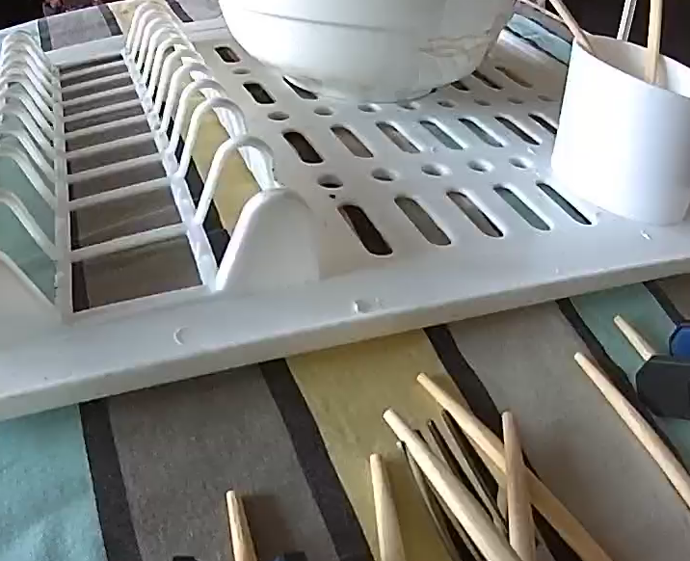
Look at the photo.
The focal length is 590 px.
The range from the camera to the spot at <653, 555> is 0.13 m.
Measured point to point, the spot at <653, 555> and the spot at <336, 347> are 0.11 m apart.
The spot at <624, 173> is at a depth of 0.22 m.
The spot at <426, 134> and the spot at <403, 22> are 0.06 m apart.
The distance from the spot at <308, 101> to the spot at <598, 54> is 0.14 m.
Measured from the camera, the spot at <403, 22> is 0.23 m away.
The range from the camera to the spot at <336, 347> is 0.17 m.
When the spot at <598, 54> and the spot at <308, 101> are compared by distance to the camera, the closer is the spot at <598, 54>.
